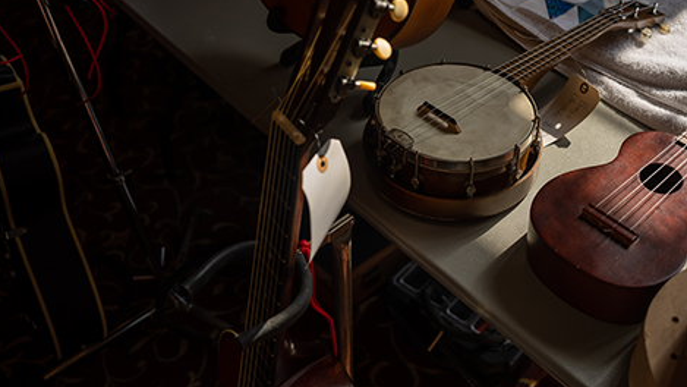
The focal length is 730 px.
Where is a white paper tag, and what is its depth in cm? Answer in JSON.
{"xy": [325, 191], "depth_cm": 59.6}
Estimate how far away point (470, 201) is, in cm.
77.6
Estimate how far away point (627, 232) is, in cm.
70.6
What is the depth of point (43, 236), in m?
1.033
